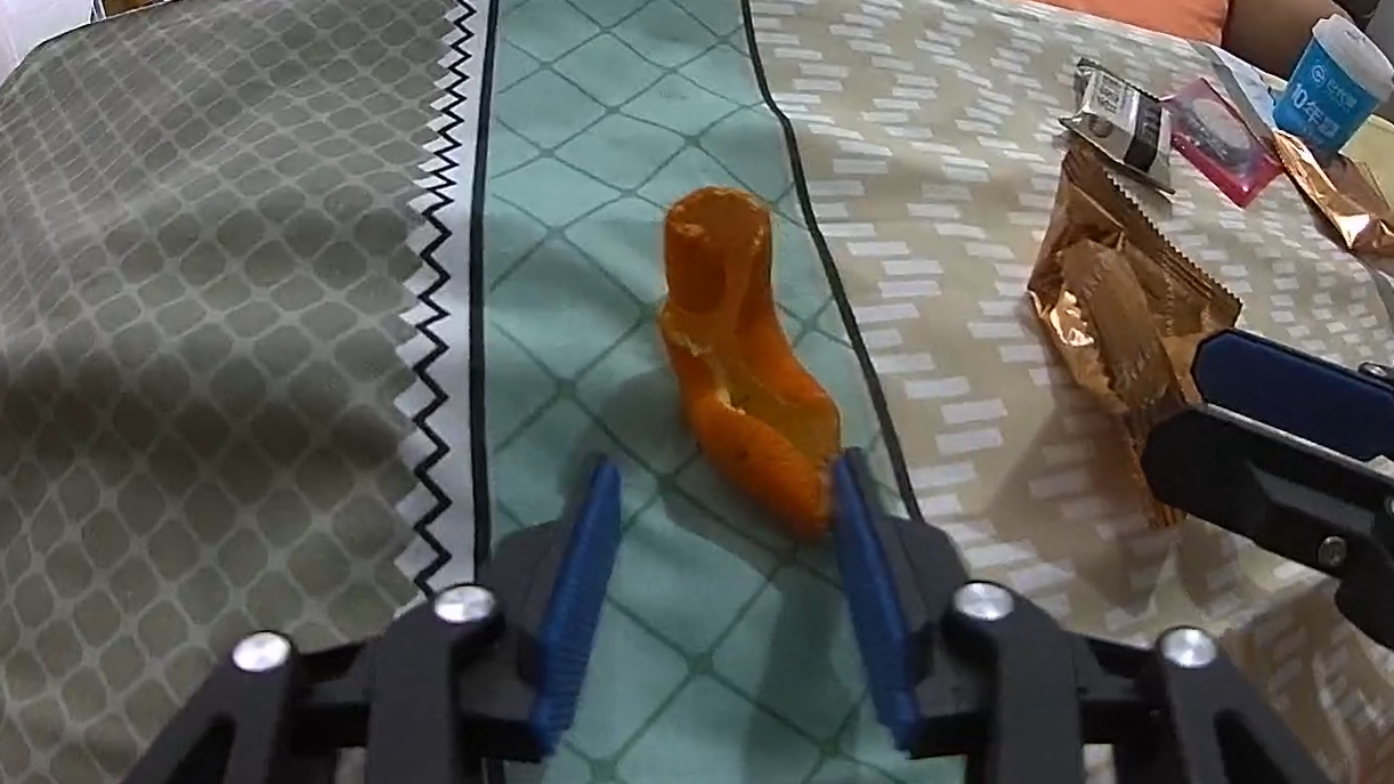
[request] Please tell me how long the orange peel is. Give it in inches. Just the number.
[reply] 2.6
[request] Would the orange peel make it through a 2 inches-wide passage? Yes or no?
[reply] Yes
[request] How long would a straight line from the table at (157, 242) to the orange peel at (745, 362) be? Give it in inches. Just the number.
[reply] 5.4
